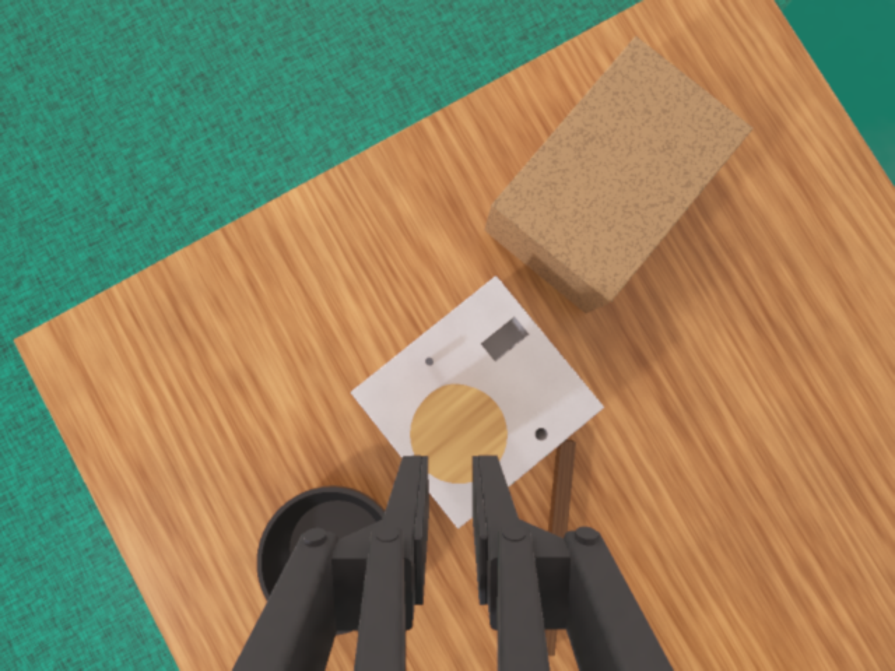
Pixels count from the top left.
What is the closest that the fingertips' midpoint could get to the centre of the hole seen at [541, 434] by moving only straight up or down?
~2.0 inches.
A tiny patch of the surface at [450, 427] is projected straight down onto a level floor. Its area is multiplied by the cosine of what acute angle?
~0 deg.
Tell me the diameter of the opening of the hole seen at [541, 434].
~0.3 inches.
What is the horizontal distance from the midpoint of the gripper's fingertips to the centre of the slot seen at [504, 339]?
~2.4 inches.
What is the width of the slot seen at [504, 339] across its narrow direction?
~0.5 inches.
